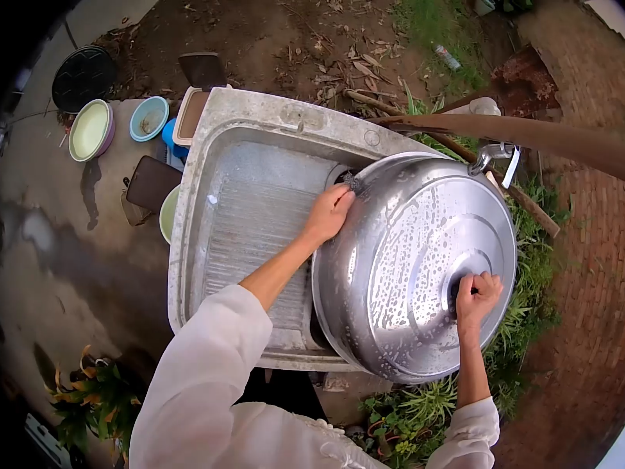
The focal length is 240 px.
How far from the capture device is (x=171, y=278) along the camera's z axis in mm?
419

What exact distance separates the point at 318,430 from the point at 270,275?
9.10 inches

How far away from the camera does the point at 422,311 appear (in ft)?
1.233

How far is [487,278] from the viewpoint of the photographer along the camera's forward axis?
33.4cm

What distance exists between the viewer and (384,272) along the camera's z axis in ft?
1.220

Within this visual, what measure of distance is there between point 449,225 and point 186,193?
491 millimetres

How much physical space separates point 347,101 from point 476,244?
128.4 cm

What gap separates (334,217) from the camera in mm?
413

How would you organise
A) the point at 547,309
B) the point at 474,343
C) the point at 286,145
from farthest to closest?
the point at 547,309 > the point at 286,145 > the point at 474,343

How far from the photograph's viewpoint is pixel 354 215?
40.5 cm

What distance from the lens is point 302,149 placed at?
51.7 cm

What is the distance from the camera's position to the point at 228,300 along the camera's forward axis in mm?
286

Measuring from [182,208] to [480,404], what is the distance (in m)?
0.640

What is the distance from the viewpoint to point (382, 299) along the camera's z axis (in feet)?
1.231

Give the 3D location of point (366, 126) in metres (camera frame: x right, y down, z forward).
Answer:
(0.108, -0.232, 0.469)

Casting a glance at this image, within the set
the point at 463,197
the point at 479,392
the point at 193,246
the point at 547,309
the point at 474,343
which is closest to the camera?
the point at 479,392

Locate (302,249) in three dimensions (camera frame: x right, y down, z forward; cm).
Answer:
(-1.7, 2.4, 38.8)

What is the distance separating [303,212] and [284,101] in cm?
24.6

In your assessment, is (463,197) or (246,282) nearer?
(246,282)

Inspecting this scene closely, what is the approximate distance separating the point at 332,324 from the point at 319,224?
7.83 inches

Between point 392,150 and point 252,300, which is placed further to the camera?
point 392,150

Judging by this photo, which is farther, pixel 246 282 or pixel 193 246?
pixel 193 246

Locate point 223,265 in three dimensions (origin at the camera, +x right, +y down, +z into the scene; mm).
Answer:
(-193, 64, 493)
